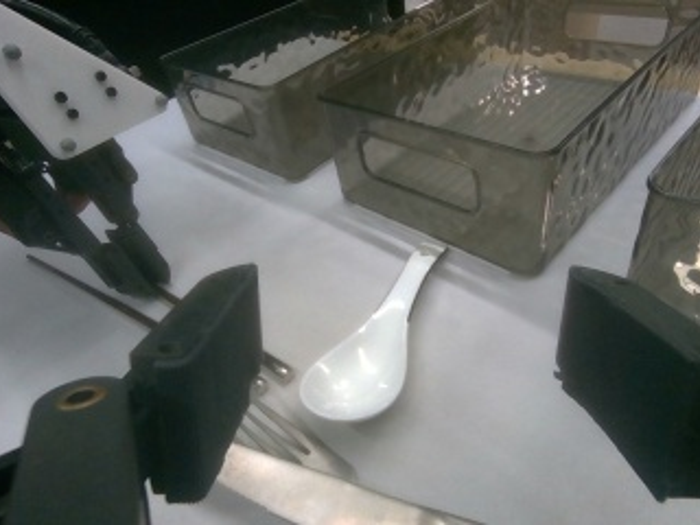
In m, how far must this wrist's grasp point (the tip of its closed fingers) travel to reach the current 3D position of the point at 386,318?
0.129

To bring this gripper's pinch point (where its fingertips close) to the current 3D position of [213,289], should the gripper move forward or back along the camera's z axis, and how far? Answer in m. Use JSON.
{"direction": "back", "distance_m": 0.026}

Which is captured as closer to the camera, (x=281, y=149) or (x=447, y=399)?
(x=447, y=399)

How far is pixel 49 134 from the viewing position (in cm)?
20.4

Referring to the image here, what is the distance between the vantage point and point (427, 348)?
0.762 feet

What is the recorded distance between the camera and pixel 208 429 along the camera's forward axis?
0.236 ft

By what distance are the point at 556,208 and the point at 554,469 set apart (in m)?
0.120

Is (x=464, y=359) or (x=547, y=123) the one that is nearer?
(x=464, y=359)

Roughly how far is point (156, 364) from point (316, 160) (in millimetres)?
320

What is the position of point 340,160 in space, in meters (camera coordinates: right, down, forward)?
(-0.006, -0.067, 0.312)

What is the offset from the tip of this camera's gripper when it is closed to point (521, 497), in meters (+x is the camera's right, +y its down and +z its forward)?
(0.051, 0.081, 0.062)

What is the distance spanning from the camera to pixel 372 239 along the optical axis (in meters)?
0.301

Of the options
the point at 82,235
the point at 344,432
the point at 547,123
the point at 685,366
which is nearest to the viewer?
the point at 685,366

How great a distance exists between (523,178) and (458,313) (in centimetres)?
7.6

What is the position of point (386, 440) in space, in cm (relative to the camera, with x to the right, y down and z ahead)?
(1.5, 7.5, 20.1)

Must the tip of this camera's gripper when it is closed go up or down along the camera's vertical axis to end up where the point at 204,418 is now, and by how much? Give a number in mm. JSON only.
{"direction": "down", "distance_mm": 16}

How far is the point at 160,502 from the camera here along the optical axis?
198 millimetres

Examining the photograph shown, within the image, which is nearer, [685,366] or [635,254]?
[685,366]

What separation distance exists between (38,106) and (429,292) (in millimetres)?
200

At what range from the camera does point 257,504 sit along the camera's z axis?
190 millimetres

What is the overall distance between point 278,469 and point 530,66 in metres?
0.421

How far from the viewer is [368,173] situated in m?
0.295

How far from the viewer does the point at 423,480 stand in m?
0.186

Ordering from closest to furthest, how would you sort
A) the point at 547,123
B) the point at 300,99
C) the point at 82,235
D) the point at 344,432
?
the point at 344,432
the point at 82,235
the point at 300,99
the point at 547,123

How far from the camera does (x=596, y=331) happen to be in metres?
0.087

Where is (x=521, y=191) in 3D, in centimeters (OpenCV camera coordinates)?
(8.0, -3.3, 21.9)

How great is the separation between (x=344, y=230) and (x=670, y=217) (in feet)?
0.613
